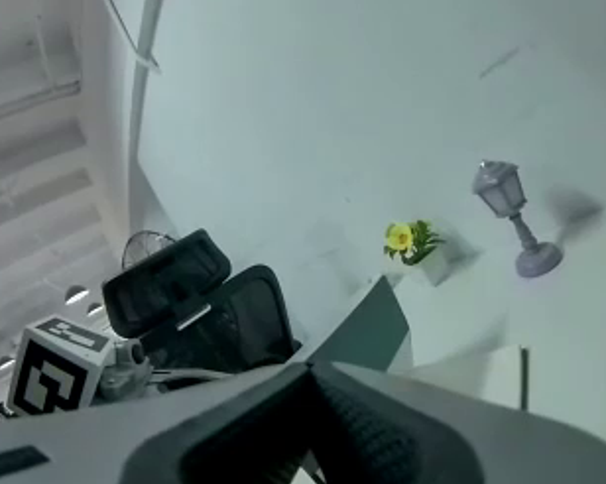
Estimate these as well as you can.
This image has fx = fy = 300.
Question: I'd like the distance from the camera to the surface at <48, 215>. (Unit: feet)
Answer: Approximately 12.1 feet.

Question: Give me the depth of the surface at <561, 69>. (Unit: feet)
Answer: Approximately 1.0 feet.

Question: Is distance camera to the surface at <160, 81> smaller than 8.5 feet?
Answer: Yes.

